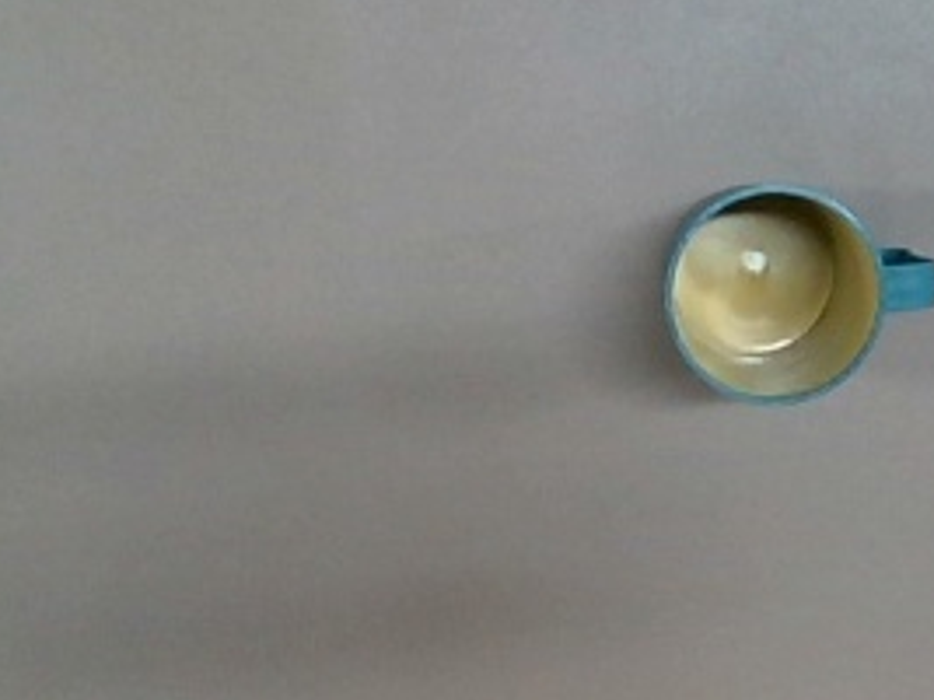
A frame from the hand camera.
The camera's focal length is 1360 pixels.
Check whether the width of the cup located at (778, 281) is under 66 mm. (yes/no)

no

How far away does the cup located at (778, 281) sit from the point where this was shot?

The depth of the cup located at (778, 281) is 0.588 m.

